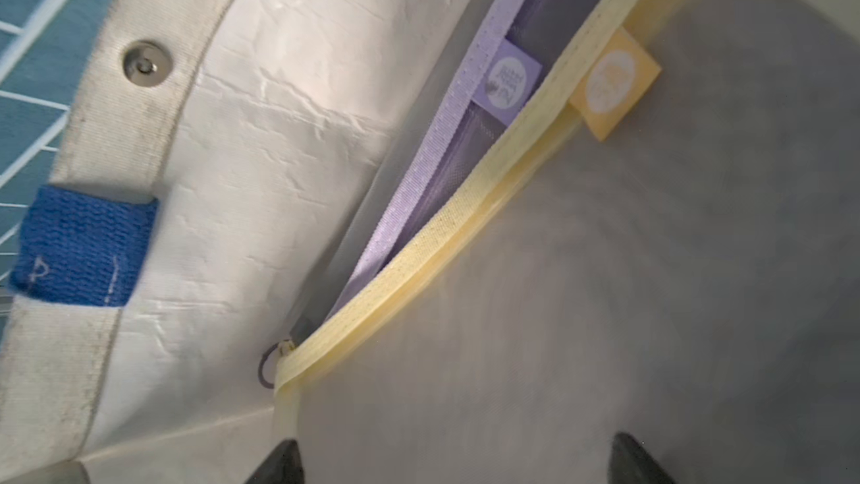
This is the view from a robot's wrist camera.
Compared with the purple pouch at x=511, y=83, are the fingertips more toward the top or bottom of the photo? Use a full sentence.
The fingertips are nearer the bottom of the photo than the purple pouch at x=511, y=83.
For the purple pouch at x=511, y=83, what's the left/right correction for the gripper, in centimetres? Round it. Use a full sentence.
The lateral move that lines the hand up with the purple pouch at x=511, y=83 is 2 centimetres right.
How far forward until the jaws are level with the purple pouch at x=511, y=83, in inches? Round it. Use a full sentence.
Ignoring sideways offset, the purple pouch at x=511, y=83 is ahead of the fingertips along the tool axis by 3 inches.
